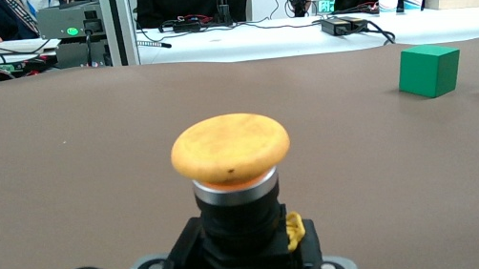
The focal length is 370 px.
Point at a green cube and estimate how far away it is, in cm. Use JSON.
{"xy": [428, 66], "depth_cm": 41.6}
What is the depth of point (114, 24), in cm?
58.8
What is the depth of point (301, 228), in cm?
13.8
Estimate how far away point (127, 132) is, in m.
0.380
